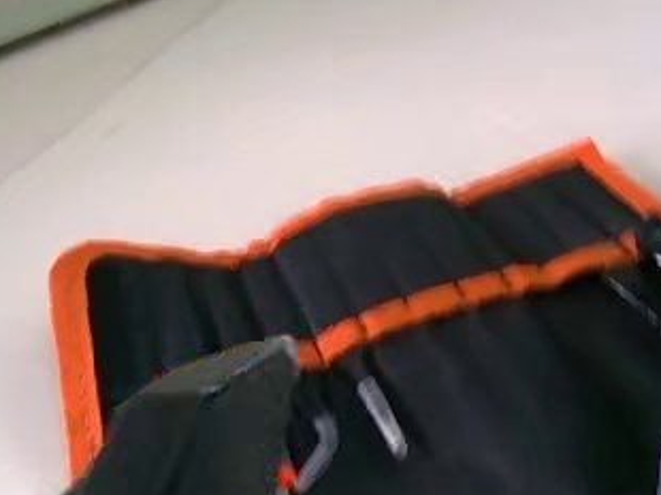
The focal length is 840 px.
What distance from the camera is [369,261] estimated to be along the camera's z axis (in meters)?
0.270

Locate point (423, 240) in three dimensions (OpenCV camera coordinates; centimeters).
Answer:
(3.1, -0.3, 27.5)

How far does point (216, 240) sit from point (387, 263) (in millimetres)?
61

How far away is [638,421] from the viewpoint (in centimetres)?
20.6

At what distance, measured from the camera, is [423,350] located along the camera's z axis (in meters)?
0.238

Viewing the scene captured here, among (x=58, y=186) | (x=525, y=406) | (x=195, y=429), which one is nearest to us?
(x=195, y=429)

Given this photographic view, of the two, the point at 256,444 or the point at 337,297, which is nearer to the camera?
the point at 256,444

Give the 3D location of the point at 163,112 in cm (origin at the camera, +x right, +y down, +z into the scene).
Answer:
(-7.6, -6.3, 41.2)

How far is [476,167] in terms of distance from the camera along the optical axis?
0.308 m

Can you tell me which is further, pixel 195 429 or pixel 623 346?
pixel 623 346

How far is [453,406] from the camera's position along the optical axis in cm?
22.0

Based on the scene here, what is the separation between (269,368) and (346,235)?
0.613ft

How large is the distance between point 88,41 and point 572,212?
0.321 meters

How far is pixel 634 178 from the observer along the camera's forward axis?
11.41 inches

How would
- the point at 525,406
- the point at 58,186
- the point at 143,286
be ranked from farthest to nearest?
the point at 58,186, the point at 143,286, the point at 525,406

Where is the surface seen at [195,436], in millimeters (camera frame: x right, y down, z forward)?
(-11, 16, 74)

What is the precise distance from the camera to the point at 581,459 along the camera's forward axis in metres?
0.197

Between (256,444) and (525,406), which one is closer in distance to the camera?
(256,444)

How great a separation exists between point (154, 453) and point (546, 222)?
22.4 centimetres

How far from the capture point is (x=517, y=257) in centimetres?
26.6

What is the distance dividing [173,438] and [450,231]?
8.33 inches

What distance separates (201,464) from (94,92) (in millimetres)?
395

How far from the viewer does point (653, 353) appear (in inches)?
8.83
